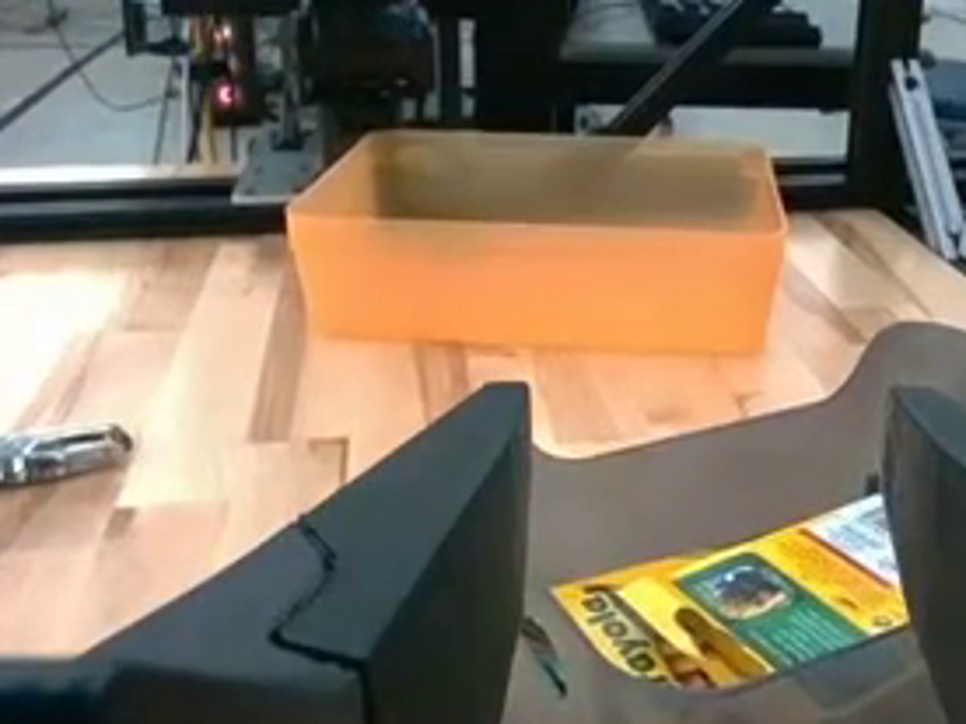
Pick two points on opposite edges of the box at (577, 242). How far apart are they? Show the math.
Actual size ~ 24.4 cm
Edges: (287, 230), (780, 251)
Size in the image = sqrt((780 - 287)**2 + (251 - 230)**2) = 493 px
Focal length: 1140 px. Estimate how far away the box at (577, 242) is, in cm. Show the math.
Depth = focal length * actual size / size in the image = 1140 * 24.4 / 493 = 56.4 cm
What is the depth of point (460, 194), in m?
0.711
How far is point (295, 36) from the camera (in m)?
0.718
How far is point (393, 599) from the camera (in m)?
0.065
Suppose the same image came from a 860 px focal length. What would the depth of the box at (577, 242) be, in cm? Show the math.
Depth = focal length * actual size / size in the image = 860 * 24.4 / 493 = 42.6 cm
